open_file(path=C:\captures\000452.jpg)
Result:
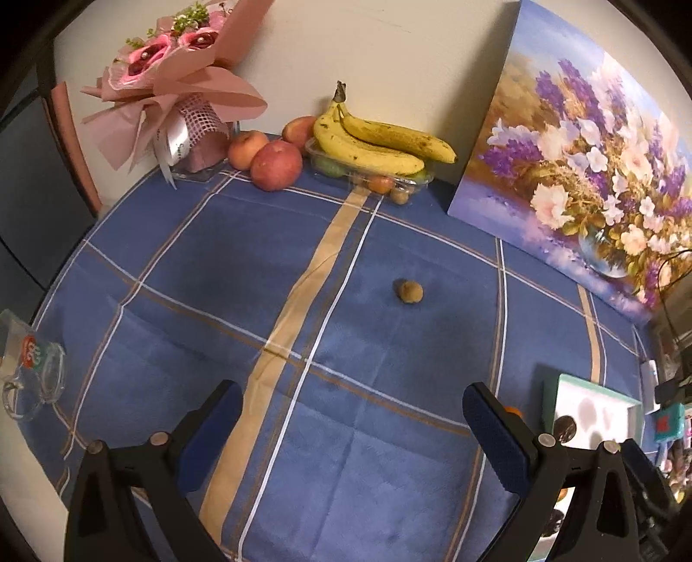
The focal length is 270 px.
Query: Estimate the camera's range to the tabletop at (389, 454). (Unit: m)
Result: 0.209m.
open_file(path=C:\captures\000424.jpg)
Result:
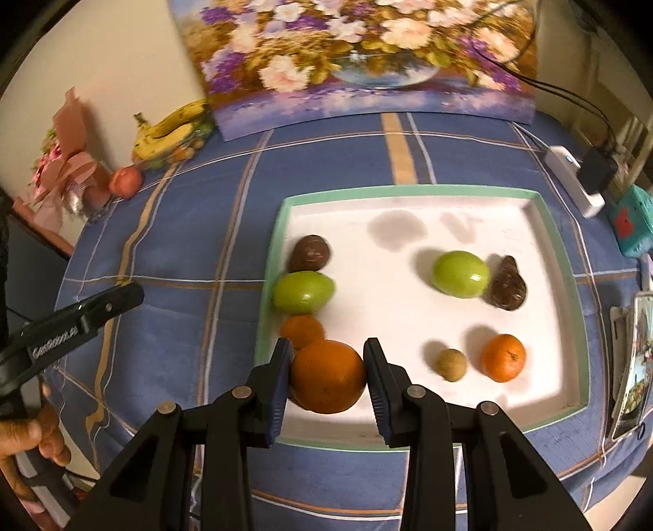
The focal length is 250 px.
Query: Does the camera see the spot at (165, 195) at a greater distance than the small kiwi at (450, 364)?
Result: Yes.
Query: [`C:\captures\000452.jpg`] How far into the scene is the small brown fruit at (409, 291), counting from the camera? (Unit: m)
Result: 0.275m.
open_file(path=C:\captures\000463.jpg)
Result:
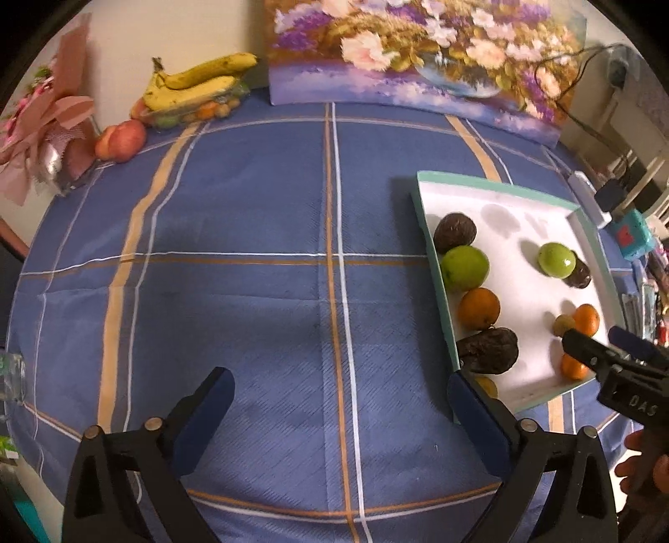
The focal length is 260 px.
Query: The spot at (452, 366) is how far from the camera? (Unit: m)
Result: 0.185m.
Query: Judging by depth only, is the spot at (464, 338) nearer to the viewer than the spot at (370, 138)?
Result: Yes.
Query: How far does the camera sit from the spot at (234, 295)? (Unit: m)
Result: 0.201m.
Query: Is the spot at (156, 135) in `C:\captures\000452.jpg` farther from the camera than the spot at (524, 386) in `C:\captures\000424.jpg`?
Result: Yes.
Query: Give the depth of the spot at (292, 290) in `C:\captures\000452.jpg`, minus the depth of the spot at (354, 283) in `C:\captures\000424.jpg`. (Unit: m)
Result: 0.046m.
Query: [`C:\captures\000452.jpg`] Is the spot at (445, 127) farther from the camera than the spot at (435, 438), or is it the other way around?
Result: The spot at (445, 127).
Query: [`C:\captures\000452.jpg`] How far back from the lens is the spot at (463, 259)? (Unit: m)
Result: 0.328m.
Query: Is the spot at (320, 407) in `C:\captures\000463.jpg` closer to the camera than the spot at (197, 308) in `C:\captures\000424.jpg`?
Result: Yes.
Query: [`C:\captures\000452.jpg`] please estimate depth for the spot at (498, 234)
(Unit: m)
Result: 0.365m.
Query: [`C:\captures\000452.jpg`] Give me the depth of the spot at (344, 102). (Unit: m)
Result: 0.319m.
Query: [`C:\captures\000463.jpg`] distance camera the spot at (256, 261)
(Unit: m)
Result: 0.213m.
